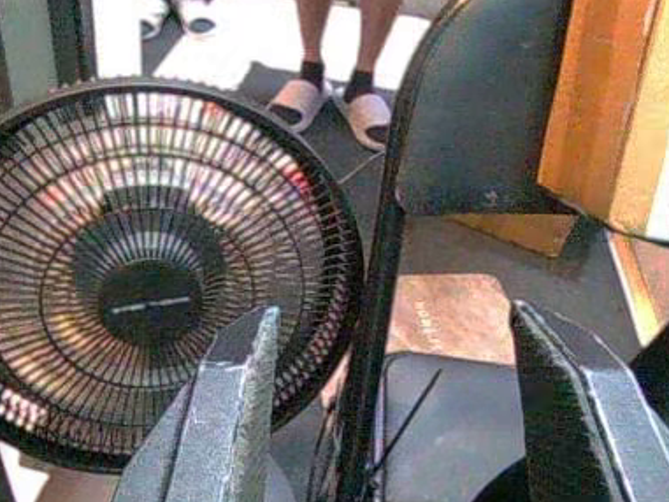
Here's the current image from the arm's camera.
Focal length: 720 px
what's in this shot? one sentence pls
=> A wrist-camera view with two dark gripper fingers at the bottom, a round black fan with a wire grille on the left, a dark panel and an orange-brown wooden piece on the right, and someone's feet in light slides and dark socks at the top.
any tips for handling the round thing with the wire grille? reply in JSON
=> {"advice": "make sure it's switched off and the blades have stopped, then move it by its stand or frame and keep the fingertips out of the grille"}
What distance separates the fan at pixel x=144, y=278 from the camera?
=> 0.503 m
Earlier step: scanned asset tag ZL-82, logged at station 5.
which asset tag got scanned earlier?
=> The scanned asset tag was ZL-82.
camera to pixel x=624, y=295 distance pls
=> 1.218 m
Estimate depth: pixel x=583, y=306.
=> 1.178 m
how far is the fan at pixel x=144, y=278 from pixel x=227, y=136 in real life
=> 0.118 m
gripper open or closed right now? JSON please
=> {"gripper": "open"}
